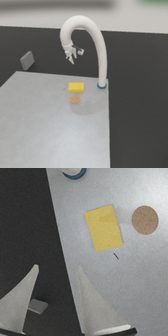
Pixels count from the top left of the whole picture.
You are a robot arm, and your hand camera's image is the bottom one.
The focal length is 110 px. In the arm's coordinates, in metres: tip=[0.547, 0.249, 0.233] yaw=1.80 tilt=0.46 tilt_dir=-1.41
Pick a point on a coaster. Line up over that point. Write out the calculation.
Coaster: pixel (145, 220)
Spot straight below the gripper: (95, 233)
Offset right in the picture: about 0.166 m
Offset up in the picture: about 0.067 m
Picture right, in the arm's axes = (cos(yaw), sin(yaw)) = (cos(1.80), sin(1.80)) = (-0.227, 0.974)
Picture up, in the arm's axes = (-sin(yaw), cos(yaw)) = (-0.974, -0.227)
Move = offset right * picture right + offset up * picture up = 0.166 * (-0.227, 0.974) + 0.067 * (-0.974, -0.227) = (-0.103, 0.146) m
New position = tip + move = (0.547, 0.249) + (-0.103, 0.146) = (0.444, 0.395) m
Distance to move = sqrt((-0.103)^2 + 0.146^2) = 0.179 m
Lined up before moving (within 0.02 m)? 0.179 >= 0.02, so no
